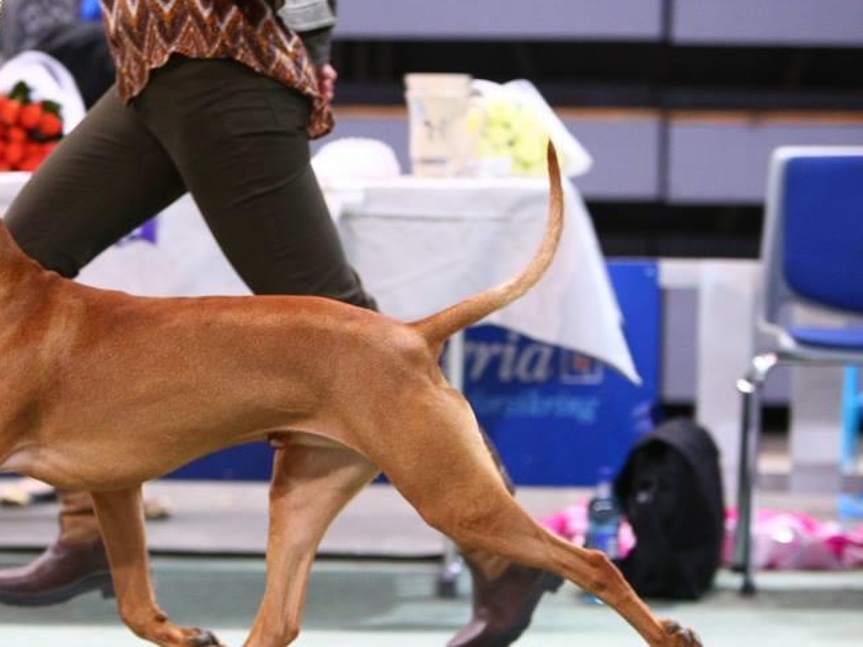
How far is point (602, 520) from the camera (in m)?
9.328
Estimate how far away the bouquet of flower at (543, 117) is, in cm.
909.4
